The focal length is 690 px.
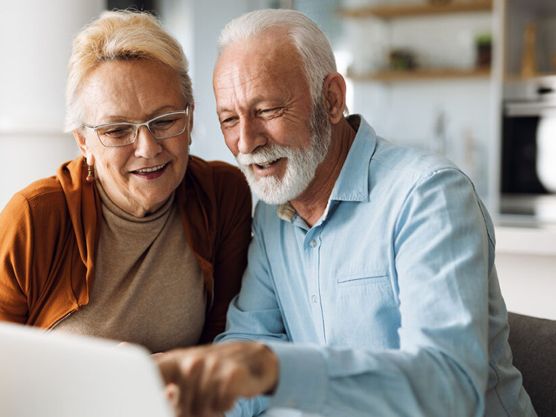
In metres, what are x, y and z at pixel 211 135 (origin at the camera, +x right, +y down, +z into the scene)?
(-0.56, -0.61, 5.75)

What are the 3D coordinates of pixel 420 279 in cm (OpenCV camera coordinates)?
(23, 11, 110)

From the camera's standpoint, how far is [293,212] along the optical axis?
4.88 ft

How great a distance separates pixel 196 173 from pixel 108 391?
1015 millimetres

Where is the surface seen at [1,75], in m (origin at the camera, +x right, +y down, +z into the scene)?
(-0.94, -0.45, 2.33)

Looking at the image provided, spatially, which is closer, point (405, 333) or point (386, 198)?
point (405, 333)

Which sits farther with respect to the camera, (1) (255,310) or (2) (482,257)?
(1) (255,310)

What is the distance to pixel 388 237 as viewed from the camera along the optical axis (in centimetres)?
126

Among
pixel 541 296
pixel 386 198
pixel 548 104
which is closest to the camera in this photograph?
pixel 386 198

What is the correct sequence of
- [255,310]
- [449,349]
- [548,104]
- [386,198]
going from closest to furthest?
1. [449,349]
2. [386,198]
3. [255,310]
4. [548,104]

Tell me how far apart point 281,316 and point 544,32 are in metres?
3.76

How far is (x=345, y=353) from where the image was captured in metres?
0.94

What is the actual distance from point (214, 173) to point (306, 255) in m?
0.41

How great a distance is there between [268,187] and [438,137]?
151 inches

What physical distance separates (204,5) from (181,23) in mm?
241

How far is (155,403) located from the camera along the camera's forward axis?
67 centimetres

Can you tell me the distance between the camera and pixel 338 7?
18.0 ft

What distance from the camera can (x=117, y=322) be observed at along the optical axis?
1.48m

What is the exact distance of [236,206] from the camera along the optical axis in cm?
170

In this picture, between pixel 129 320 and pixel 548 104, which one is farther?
pixel 548 104

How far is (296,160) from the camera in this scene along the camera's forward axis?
1.40 metres

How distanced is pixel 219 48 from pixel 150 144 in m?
0.25

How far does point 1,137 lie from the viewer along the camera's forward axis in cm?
236
